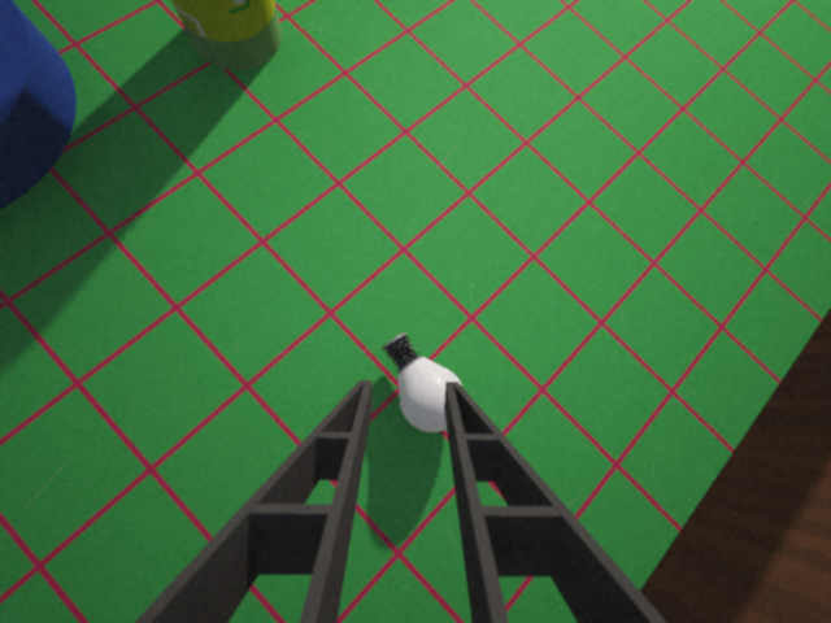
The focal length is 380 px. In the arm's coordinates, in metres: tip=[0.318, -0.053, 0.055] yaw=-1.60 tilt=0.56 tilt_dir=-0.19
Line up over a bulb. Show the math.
Bulb: pixel (420, 386)
Going straight down, the gripper lands at: (401, 395)
Error right in the image ≈ 0.006 m
Error up in the image ≈ 0.003 m
Image right, in the arm's axes = (cos(yaw), sin(yaw)) = (cos(-1.60), sin(-1.60)) = (-0.029, -1.000)
Image up, in the arm's axes = (-sin(yaw), cos(yaw)) = (1.000, -0.029)
Move = error right × image right + error up × image up = 0.006 × (-0.029, -1.000) + 0.003 × (1.000, -0.029) = (0.003, -0.006) m
Goal = tip + move = (0.318, -0.053) + (0.003, -0.006) = (0.321, -0.059) m
Length of the move = √(0.003² + (-0.006)²) = 0.007 m
Lined up already (within 0.02 m)? 0.007 < 0.02, so yes
